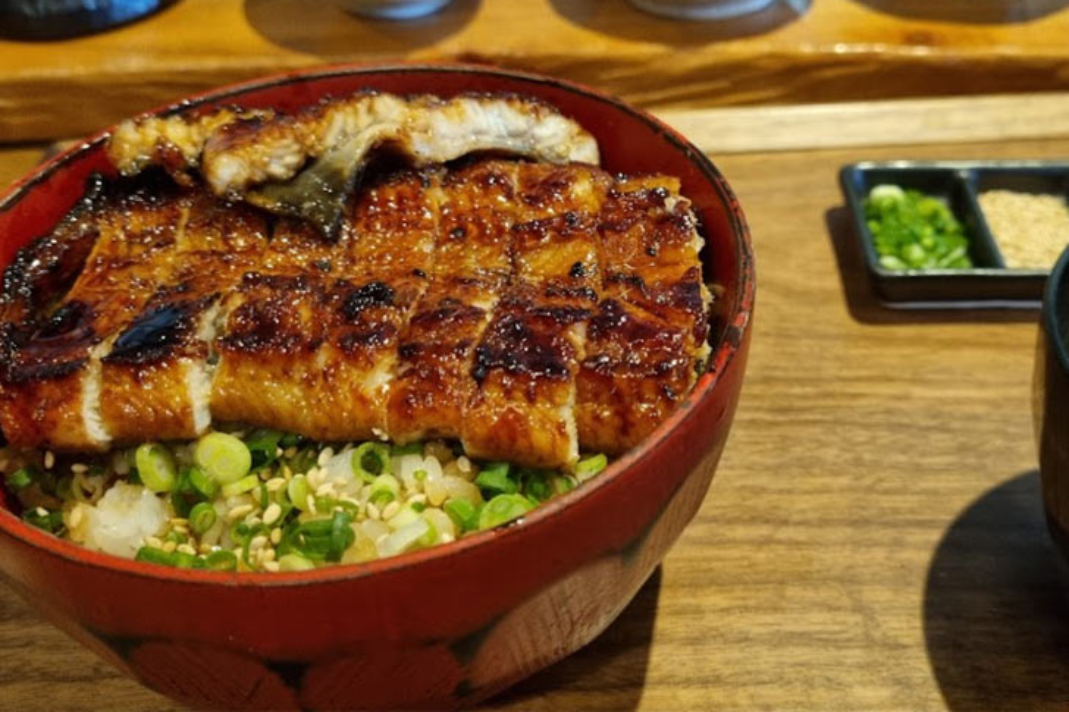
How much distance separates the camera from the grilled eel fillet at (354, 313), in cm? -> 24.7
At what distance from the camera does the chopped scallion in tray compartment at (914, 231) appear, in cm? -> 36.2
